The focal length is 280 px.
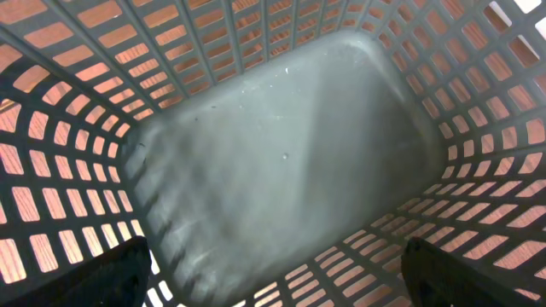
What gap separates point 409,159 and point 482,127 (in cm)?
7.4

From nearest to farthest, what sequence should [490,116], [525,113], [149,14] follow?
[149,14] → [525,113] → [490,116]

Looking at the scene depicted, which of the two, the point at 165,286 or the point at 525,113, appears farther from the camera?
the point at 165,286

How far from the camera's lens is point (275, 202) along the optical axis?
29.5 cm

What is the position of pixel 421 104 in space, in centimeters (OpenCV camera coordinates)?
(17.0, -5.7, 31.8)

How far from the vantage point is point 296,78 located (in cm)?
32.1

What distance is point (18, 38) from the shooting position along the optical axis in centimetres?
17.3

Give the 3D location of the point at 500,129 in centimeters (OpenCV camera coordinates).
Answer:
(20.5, -2.3, 24.9)

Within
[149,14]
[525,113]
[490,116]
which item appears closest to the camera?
[149,14]

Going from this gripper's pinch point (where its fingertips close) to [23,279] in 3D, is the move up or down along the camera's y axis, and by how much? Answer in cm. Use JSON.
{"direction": "down", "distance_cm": 3.9}

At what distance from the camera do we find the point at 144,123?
1.004 feet

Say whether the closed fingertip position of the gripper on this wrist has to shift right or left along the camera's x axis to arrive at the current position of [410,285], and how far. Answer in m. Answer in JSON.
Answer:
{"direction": "right", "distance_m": 0.046}

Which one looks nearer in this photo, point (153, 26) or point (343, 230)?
point (153, 26)

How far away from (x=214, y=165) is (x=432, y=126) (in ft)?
0.825

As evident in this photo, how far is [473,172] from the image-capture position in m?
0.279

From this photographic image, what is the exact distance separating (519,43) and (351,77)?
0.151m

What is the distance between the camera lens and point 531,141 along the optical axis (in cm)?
22.7

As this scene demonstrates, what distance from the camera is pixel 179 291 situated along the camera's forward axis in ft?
0.902

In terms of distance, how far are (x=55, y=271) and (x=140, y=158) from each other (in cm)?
14.2

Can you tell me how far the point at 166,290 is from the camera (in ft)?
0.882

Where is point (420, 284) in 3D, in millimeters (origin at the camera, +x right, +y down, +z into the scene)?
(45, 40, 84)

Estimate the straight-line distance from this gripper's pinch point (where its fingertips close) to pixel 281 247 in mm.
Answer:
202

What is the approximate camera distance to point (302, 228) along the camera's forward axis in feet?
0.955

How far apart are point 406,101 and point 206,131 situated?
234mm

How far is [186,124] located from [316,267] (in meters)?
0.205

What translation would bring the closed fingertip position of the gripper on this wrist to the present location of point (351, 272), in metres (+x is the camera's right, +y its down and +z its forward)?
(0.066, 0.066, 0.138)

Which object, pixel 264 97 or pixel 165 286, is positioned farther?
pixel 264 97
